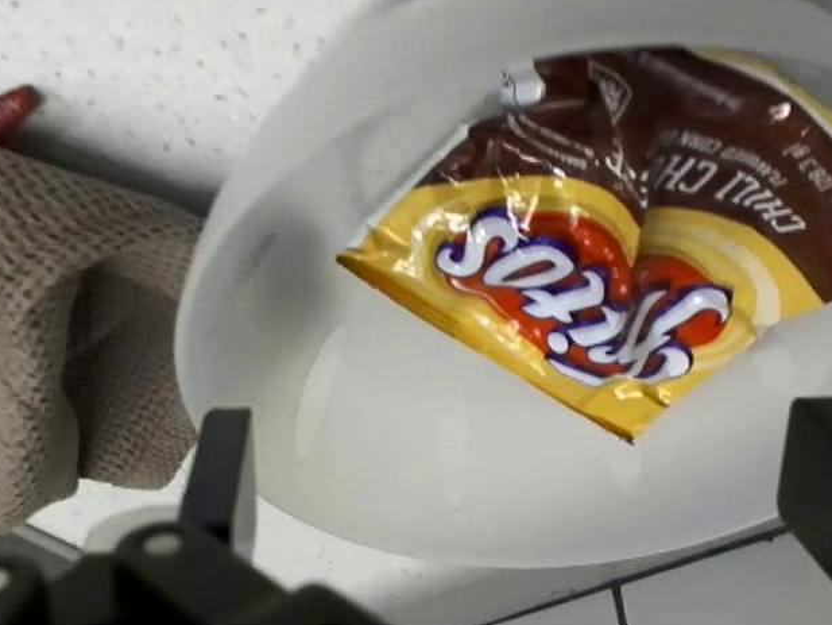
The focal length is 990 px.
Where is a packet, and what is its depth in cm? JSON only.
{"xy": [664, 209], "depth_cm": 24.1}
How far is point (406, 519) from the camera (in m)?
0.298
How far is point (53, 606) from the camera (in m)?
0.113
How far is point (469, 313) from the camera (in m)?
0.265
